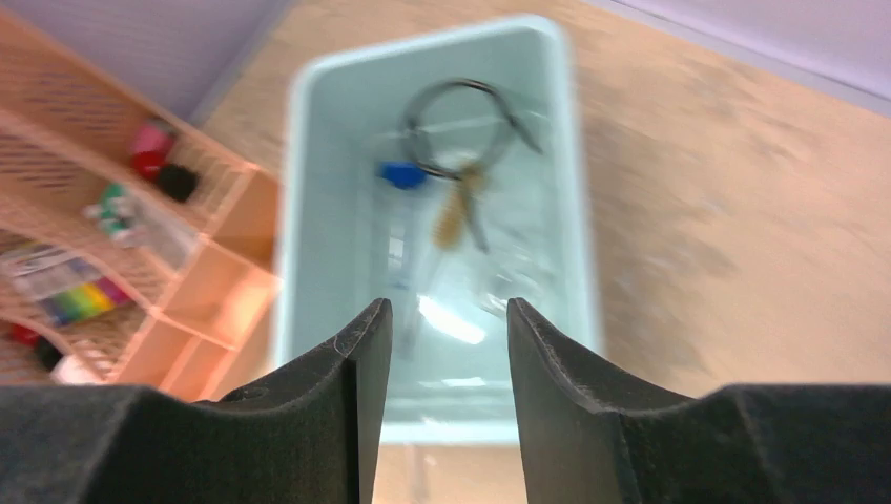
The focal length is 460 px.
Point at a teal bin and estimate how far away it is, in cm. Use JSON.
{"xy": [360, 254], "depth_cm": 42.7}
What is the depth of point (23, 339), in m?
0.516
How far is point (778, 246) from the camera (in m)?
0.380
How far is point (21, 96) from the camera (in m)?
0.461
